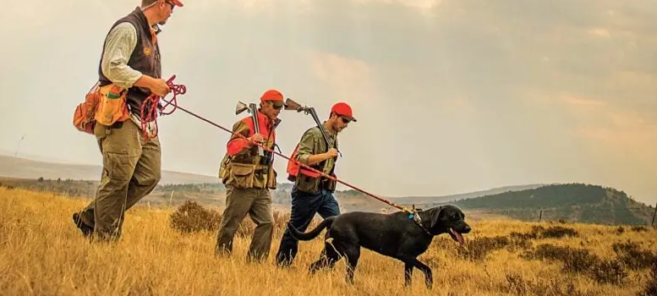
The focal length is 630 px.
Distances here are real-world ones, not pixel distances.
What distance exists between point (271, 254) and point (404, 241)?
2.77 metres

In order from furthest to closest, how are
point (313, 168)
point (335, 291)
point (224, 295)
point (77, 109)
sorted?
point (313, 168) > point (77, 109) > point (335, 291) > point (224, 295)

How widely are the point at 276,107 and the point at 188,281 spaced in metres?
2.83

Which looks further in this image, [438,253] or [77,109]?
[438,253]

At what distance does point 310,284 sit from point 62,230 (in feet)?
10.0

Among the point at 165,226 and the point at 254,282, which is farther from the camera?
the point at 165,226

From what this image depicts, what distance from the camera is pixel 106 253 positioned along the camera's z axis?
454 cm

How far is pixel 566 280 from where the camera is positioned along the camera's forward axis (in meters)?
8.88

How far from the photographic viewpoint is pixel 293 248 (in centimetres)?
696

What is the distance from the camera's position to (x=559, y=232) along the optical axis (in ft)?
49.1

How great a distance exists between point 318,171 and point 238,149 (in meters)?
0.88

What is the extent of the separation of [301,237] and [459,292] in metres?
1.75

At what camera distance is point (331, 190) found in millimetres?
7089

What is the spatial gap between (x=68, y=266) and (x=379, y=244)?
10.7ft

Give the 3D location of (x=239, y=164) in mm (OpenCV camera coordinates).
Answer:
(-898, 167, 6325)

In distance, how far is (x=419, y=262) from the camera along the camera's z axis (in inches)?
239

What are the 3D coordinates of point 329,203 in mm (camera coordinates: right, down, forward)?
(7, 624, 7093)

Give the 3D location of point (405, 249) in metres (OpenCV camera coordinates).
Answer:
(0.74, 0.98, 6.12)

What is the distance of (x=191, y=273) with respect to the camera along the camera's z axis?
4398 millimetres

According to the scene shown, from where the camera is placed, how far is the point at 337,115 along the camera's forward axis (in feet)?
22.9

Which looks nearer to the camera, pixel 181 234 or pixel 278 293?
pixel 278 293

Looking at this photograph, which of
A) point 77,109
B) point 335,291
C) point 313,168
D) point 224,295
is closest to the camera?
point 224,295

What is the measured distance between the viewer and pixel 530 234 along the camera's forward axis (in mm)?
14676
